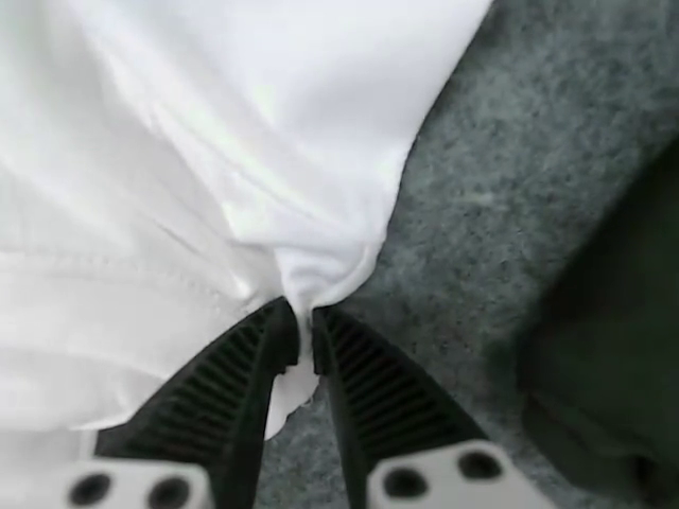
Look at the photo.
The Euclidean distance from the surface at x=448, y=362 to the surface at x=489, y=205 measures 44 millimeters.
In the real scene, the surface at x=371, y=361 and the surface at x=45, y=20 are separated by 94 millimeters, point to point.
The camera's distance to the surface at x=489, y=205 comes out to 110 millimeters.
